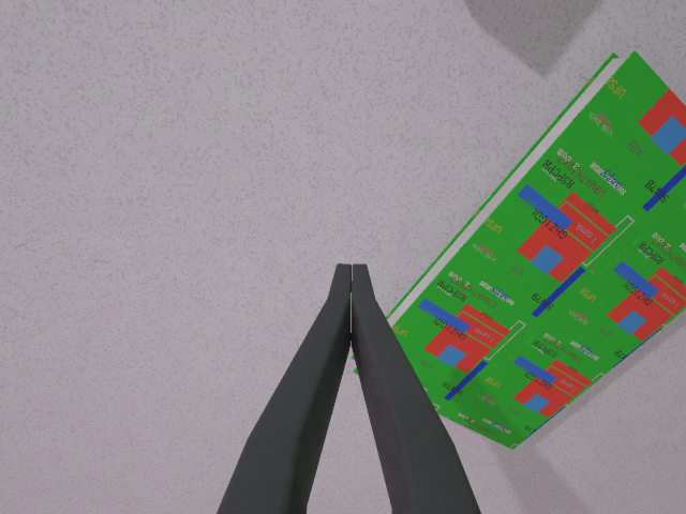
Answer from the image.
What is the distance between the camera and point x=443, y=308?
About 0.214 metres from the camera.
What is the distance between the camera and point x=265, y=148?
About 0.182 metres from the camera.
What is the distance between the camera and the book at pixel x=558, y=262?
About 0.205 metres from the camera.
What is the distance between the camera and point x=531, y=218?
About 0.193 metres from the camera.
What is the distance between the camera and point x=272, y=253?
About 0.207 metres from the camera.
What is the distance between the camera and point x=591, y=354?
About 0.237 metres from the camera.
